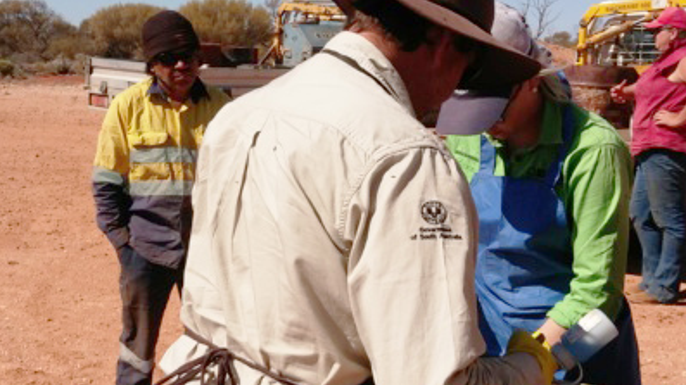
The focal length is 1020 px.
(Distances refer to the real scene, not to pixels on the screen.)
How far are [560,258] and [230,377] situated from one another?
1640 mm

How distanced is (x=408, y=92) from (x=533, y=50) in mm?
1393

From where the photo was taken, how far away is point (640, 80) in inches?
340

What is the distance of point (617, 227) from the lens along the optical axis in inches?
127

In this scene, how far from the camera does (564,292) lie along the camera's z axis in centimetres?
337

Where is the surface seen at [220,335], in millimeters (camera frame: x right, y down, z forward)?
(-256, 299, 2109)

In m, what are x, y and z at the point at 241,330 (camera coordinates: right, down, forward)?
(-0.20, 0.27, 1.99)

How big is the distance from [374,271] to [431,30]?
1.90ft

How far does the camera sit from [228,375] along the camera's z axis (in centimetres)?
206

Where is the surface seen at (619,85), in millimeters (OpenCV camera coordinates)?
(2428, -941, 9204)

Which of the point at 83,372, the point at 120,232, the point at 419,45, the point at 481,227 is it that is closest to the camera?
the point at 419,45

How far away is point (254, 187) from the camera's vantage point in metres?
1.96

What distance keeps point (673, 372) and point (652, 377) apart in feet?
0.72

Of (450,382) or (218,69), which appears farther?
(218,69)

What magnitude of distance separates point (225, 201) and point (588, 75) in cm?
767

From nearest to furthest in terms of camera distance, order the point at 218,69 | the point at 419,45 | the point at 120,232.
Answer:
the point at 419,45 < the point at 120,232 < the point at 218,69

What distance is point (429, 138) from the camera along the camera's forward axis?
1861mm

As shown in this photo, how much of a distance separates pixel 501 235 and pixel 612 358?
602 mm

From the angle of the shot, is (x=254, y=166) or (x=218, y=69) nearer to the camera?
(x=254, y=166)

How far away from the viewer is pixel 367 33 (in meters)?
2.10

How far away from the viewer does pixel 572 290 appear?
324cm

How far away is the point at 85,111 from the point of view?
71.5 ft

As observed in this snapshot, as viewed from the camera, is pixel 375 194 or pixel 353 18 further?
pixel 353 18
